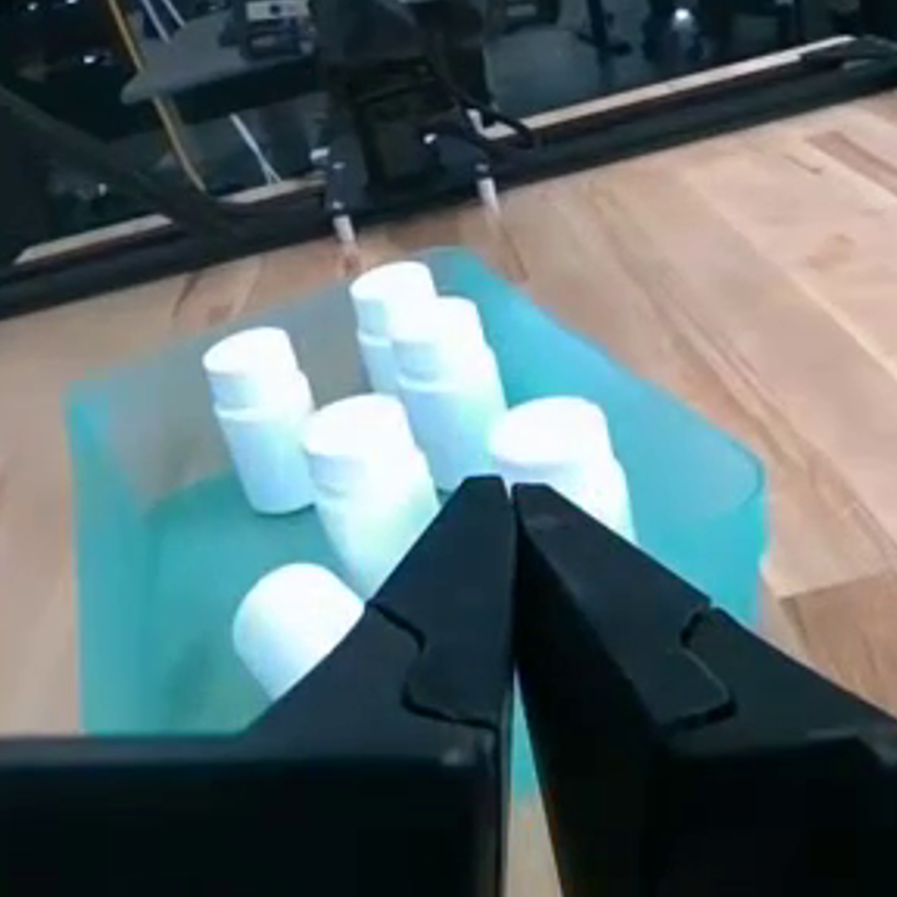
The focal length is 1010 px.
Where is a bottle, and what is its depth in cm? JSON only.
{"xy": [260, 384], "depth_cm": 40.2}
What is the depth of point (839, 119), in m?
0.710
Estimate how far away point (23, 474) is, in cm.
51.4
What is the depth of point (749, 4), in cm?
327.1
